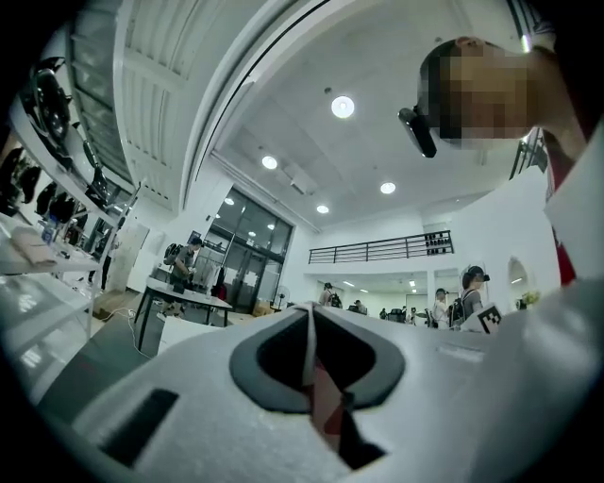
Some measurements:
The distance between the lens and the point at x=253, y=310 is 16.1 ft.
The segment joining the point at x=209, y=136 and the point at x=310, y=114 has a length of 10.7 ft.
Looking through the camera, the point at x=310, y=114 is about 11.2 ft away.
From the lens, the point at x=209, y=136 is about 5.1 ft away.
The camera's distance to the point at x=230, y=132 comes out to 13.4 ft.
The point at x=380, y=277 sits 16.3 ft from the camera.
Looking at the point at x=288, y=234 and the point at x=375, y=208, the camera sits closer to the point at x=375, y=208.
